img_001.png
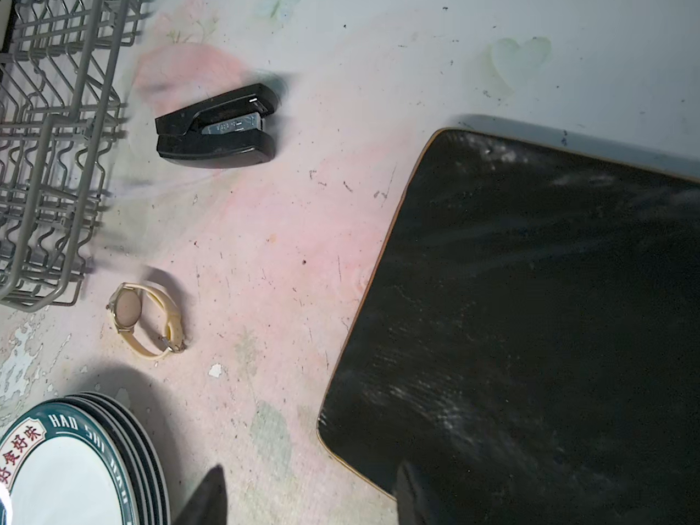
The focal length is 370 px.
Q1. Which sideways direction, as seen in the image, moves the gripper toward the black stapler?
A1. Left.

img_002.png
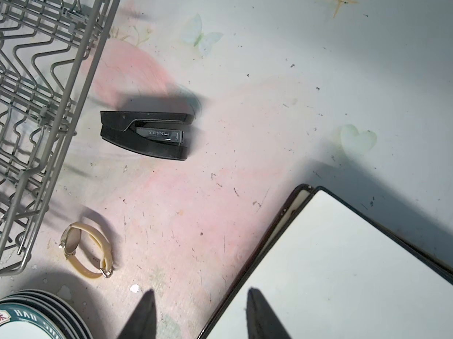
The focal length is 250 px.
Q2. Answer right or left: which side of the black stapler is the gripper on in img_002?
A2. Right.

